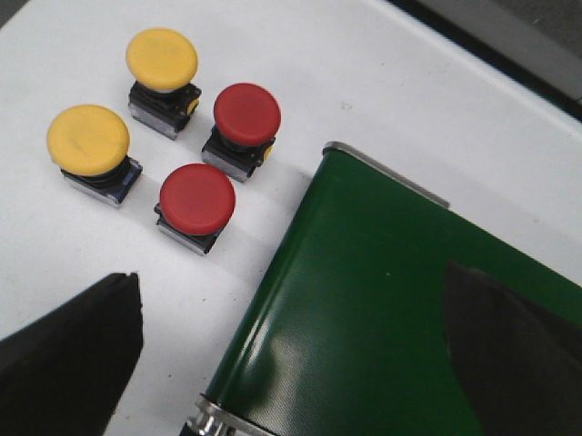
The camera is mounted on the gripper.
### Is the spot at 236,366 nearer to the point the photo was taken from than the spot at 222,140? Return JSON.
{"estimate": true}

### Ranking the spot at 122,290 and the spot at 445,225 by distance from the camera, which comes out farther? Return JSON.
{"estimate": "spot at 445,225"}

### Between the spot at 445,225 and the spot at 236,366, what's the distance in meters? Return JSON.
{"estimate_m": 0.142}

